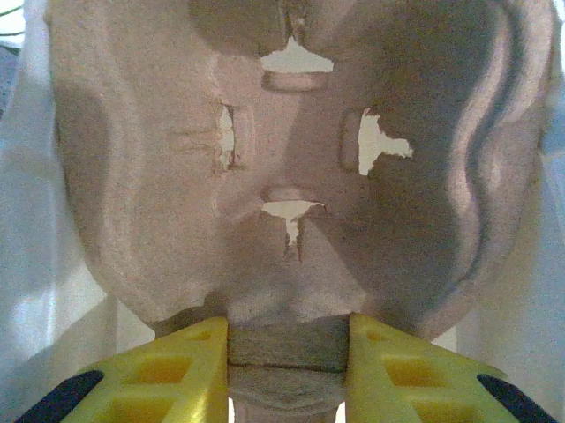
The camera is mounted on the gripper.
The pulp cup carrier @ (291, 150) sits 11.3 cm from the camera.
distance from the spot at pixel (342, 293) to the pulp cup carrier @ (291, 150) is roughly 4.9 cm
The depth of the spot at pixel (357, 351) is 7.1 cm.
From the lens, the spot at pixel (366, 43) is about 9.8 cm away.
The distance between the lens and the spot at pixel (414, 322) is 8.8 cm.
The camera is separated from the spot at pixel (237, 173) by 11.3 cm.
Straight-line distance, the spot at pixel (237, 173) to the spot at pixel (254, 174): 0.6 cm.
